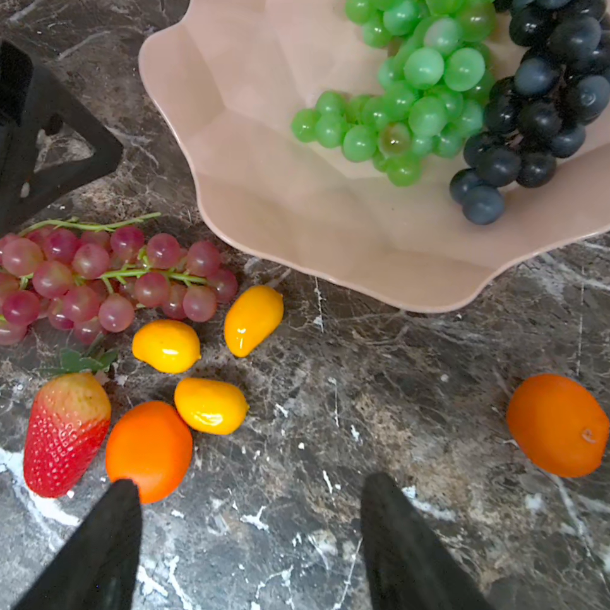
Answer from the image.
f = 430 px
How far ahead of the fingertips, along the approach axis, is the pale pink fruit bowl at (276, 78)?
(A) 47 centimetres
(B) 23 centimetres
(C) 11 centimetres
B
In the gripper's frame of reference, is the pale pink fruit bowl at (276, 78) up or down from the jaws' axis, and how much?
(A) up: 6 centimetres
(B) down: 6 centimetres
A
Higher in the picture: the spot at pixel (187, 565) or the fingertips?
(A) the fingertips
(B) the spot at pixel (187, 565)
A
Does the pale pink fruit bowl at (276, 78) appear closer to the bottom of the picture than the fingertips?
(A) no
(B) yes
A
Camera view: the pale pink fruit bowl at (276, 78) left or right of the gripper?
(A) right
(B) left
A
